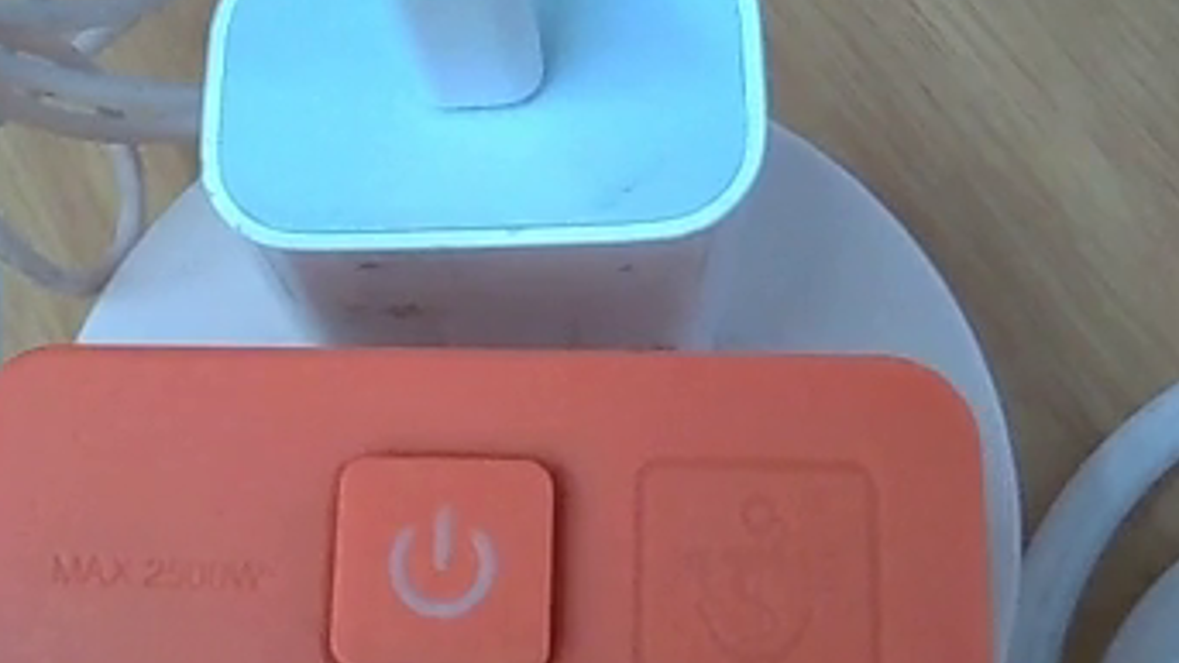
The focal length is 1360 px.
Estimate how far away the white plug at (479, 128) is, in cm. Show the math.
Physical span ≈ 4.2 cm
Opposite edges: (204, 128), (764, 128)
Span in pixels = 764 - 204 = 560 px
Distance = focal length · physical span / span in pixels = 1360 · 4.2 / 560 = 10.2 cm
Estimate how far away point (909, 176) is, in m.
0.170
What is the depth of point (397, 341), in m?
0.114
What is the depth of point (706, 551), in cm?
7.4
